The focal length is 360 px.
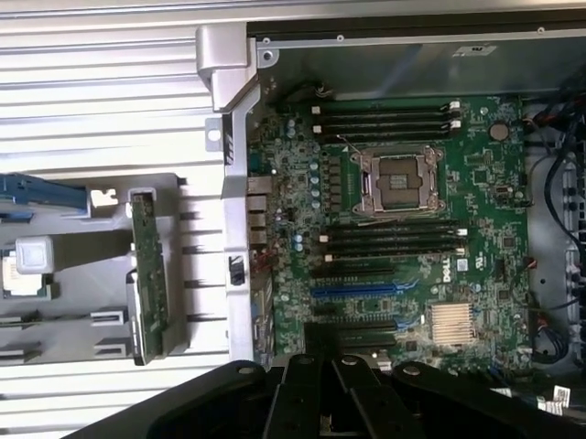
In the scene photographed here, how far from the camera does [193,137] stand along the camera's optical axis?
413 mm

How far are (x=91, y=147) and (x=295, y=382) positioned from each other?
16.23 inches

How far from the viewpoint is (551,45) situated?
0.859 feet

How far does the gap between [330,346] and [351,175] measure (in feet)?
0.617

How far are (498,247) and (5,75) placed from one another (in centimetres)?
59.2

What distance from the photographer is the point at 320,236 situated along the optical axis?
1.257ft

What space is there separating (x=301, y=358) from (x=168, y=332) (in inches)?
12.16

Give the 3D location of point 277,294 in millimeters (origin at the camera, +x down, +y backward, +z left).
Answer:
(78, -395, 17)

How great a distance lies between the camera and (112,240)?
38.1 cm

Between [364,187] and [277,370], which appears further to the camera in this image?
[364,187]

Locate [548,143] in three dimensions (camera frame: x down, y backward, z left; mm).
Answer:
(-89, -398, -284)

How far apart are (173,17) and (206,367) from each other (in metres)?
0.404

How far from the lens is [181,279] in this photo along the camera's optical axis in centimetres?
41.4

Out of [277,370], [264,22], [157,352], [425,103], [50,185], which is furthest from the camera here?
[425,103]

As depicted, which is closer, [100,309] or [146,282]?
[146,282]

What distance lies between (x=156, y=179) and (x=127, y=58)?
144 millimetres

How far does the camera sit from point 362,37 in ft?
0.800

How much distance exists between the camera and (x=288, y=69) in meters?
0.291

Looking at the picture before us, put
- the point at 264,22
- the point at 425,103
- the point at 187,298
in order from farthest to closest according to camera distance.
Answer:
1. the point at 187,298
2. the point at 425,103
3. the point at 264,22

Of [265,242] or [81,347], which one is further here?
[81,347]

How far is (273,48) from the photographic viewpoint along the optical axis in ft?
0.801

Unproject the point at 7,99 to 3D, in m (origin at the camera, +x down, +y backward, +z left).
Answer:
(-0.143, -0.412, 0.329)

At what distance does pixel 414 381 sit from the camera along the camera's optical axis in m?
0.103
